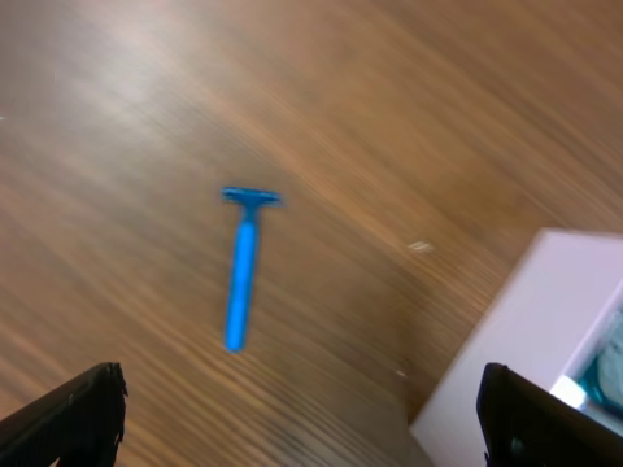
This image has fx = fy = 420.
The depth of the spot at (478, 439) is 26.2 cm.
The camera sees the spot at (87, 169) at a depth of 27.6 cm.
The spot at (323, 422) lies at roughly 31.4 cm from the camera.
